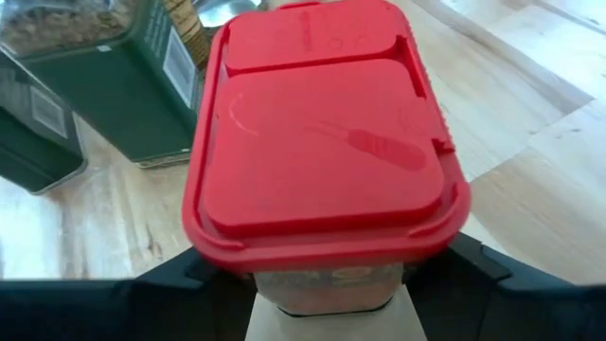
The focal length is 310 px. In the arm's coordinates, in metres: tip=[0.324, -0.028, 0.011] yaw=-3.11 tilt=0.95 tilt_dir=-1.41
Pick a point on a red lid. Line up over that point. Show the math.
Red lid: pixel (322, 147)
Spot straight below the gripper: (331, 221)
Error right in the picture ≈ 0.003 m
Error up in the picture ≈ -0.009 m (measured in the arm's xy plane; from this camera angle, the point appears above the landing spot)
Picture right, in the arm's axes = (cos(yaw), sin(yaw)) = (cos(-3.11), sin(-3.11)) = (-1.000, -0.032)
Picture up, in the arm's axes = (-sin(yaw), cos(yaw)) = (0.032, -1.000)
Move = error right × picture right + error up × picture up = 0.003 × (-1.000, -0.032) + (-0.009) × (0.032, -1.000) = (-0.003, 0.009) m
Goal = tip + move = (0.324, -0.028) + (-0.003, 0.009) = (0.321, -0.019) m
Length of the move = √((-0.003)² + 0.009²) = 0.009 m
Already lined up (within 0.02 m)? 0.009 < 0.02, so yes
